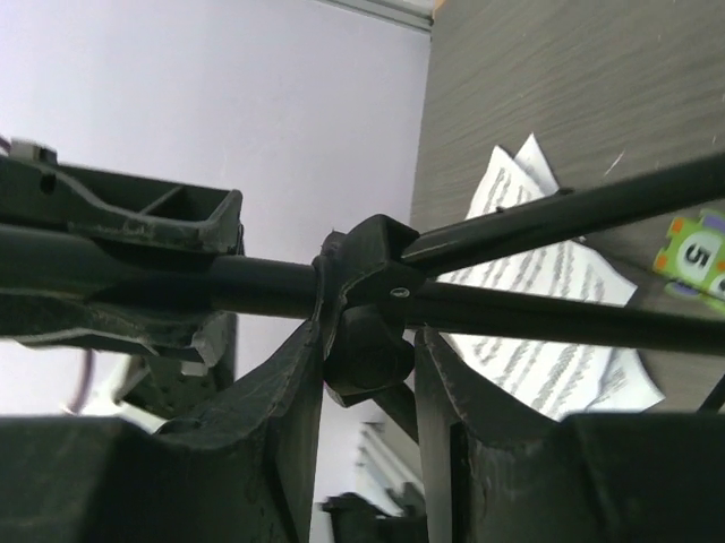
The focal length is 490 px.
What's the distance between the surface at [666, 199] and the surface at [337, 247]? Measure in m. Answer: 0.097m.
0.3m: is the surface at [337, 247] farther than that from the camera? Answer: No.
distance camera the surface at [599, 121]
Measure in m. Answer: 0.406m.
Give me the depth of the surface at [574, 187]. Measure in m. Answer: 0.426m.
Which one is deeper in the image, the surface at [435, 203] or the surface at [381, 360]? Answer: The surface at [435, 203].
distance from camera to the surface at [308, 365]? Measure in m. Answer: 0.119m.
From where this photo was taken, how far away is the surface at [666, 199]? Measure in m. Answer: 0.128m.
